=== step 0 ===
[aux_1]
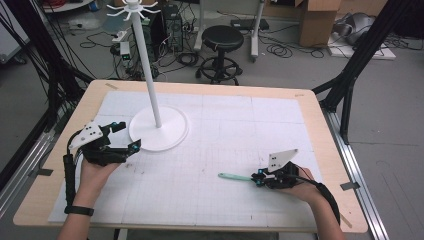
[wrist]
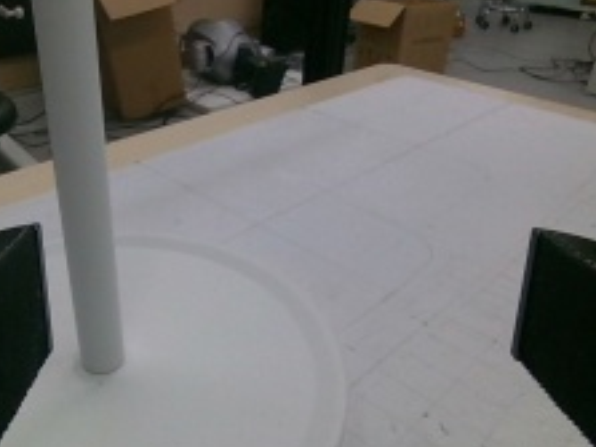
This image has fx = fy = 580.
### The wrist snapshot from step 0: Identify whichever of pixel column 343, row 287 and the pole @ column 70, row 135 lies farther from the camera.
pixel column 343, row 287

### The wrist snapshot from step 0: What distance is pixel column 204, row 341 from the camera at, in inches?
10.4

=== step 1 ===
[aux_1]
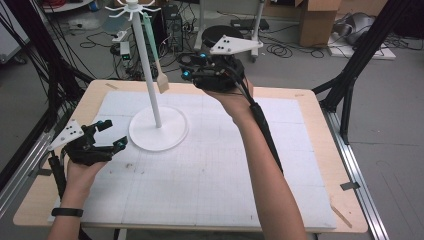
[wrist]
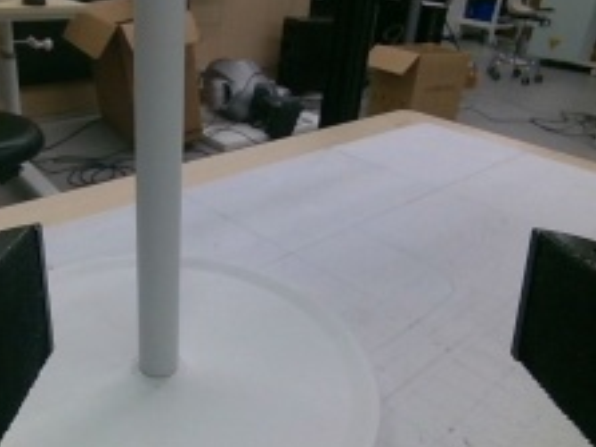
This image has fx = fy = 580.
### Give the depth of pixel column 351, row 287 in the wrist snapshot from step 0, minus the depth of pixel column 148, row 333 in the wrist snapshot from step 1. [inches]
2.9

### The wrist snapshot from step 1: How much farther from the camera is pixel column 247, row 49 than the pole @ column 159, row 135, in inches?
131.4

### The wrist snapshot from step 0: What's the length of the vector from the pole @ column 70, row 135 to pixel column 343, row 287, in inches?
7.4

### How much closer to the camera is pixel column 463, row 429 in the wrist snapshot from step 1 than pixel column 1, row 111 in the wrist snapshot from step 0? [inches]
32.5

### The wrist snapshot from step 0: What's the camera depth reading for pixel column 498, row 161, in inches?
20.4

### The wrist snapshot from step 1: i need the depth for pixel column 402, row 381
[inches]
12.1

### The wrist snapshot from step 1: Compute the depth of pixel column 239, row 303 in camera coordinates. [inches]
13.1

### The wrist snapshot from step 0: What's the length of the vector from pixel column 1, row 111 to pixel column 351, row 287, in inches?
40.7

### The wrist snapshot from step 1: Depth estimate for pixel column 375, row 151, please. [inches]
25.8

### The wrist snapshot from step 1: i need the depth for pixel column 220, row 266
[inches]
14.4

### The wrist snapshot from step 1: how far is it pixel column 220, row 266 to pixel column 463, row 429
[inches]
6.6

